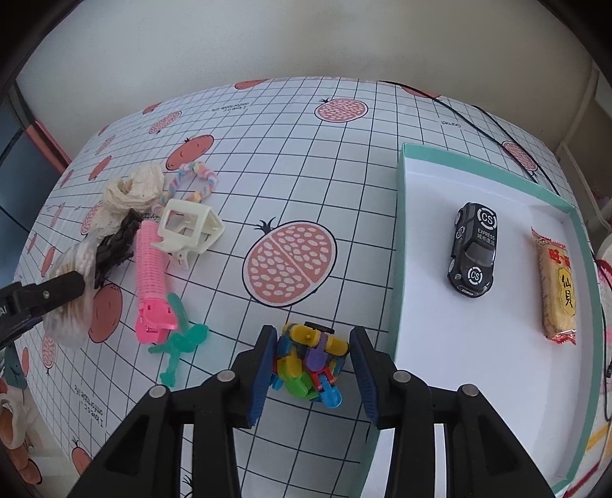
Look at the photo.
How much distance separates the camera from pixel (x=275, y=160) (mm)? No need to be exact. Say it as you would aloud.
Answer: Two hundred fourteen millimetres.
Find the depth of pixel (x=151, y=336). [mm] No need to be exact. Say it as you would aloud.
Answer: One hundred thirty-two millimetres.
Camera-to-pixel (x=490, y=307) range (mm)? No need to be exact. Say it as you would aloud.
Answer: One hundred thirty-four millimetres.
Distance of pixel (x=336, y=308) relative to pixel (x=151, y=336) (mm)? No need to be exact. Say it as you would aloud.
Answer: One hundred thirty millimetres.
